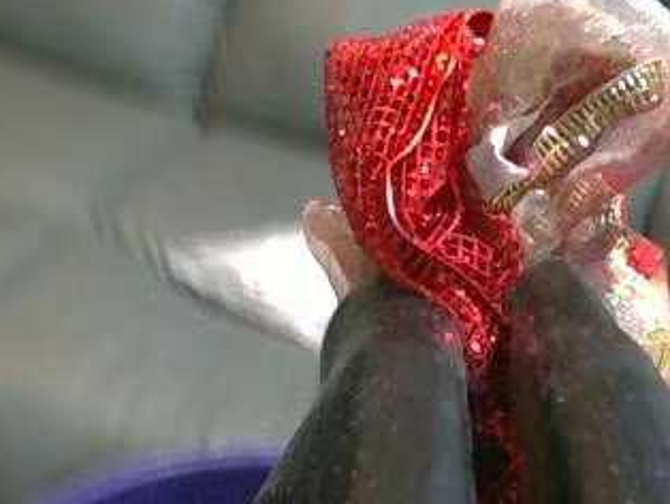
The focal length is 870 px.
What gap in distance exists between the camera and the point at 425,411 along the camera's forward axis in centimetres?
6.6

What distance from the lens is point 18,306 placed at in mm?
656

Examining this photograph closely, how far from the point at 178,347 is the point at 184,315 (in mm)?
45

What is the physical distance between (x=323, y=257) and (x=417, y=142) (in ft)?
0.07

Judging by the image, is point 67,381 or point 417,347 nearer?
point 417,347

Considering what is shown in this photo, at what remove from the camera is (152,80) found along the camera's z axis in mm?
954

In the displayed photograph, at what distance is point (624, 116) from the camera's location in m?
0.09

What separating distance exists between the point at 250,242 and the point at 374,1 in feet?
1.00

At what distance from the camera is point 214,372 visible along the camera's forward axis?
62.5 cm

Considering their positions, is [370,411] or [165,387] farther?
[165,387]

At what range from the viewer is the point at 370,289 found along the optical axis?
0.306 ft

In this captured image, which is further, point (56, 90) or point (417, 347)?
point (56, 90)

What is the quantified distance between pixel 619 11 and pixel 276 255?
0.67 metres

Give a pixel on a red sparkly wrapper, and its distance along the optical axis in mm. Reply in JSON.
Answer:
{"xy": [453, 171], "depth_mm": 90}

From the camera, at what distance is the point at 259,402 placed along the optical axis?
1.986ft

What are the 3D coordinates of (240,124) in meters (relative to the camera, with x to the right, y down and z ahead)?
(-0.102, -0.137, 0.944)

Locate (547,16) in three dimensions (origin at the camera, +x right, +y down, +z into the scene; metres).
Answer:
(0.023, -0.025, 0.091)

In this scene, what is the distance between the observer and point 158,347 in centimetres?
63.8
